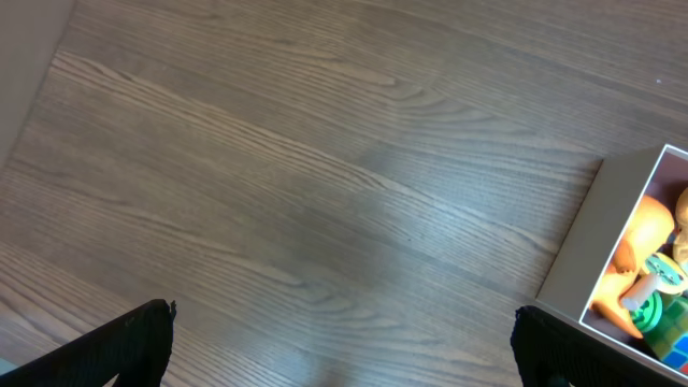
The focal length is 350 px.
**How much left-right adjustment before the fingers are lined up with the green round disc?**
right 0.311m

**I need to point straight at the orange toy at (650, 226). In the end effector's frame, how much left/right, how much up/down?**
right 0.313m / down 0.112m

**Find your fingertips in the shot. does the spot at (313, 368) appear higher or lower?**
lower

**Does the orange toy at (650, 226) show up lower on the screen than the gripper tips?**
no

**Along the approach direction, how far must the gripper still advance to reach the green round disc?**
about 0.195m

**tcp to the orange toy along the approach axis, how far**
about 0.233m

